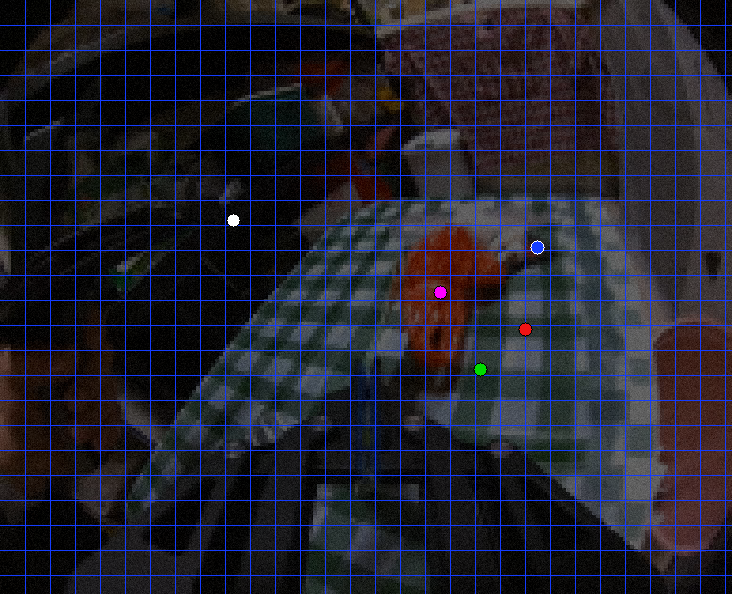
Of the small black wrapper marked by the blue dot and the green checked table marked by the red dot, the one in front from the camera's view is the green checked table.
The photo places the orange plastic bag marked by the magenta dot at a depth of 8.8 inches.
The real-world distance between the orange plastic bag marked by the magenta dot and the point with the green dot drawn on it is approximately 2.8 inches.
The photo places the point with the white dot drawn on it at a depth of 14.8 inches.
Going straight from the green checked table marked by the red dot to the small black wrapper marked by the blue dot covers 4.7 inches.
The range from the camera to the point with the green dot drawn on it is 8.1 inches.
